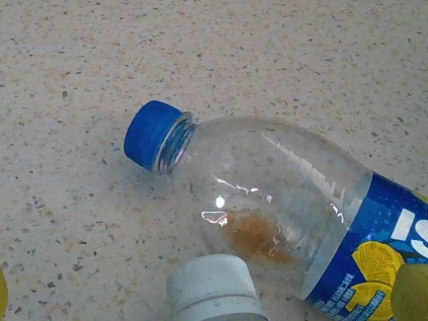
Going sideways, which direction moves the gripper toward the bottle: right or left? right
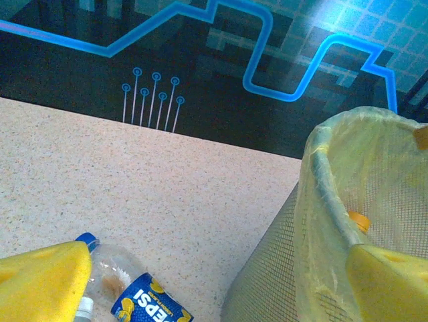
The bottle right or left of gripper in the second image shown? left
